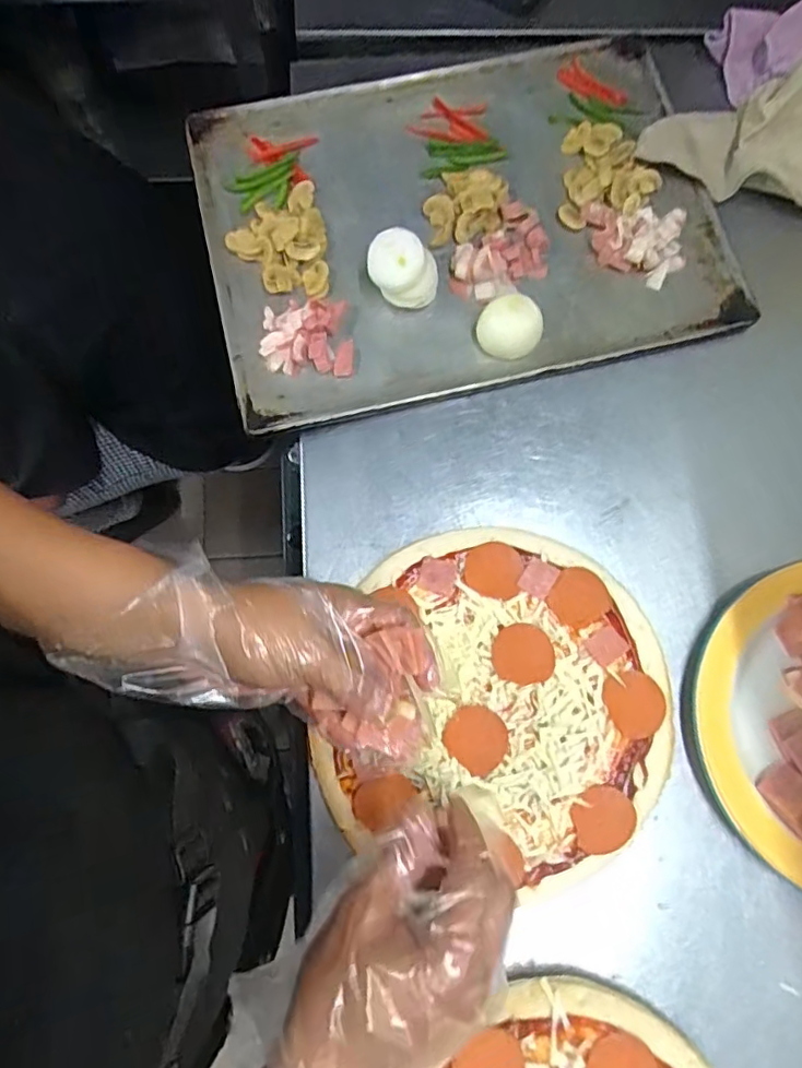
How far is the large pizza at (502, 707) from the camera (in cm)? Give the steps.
Opposite edges: (518, 529), (520, 904)
True size ≈ 27.4 cm
Apparent size = √((520 - 518)² + (904 - 529)²) = 375 px
Focal length ≈ 620 px
Depth = focal length × true size / apparent size = 620 × 27.4 / 375 = 45.3 cm
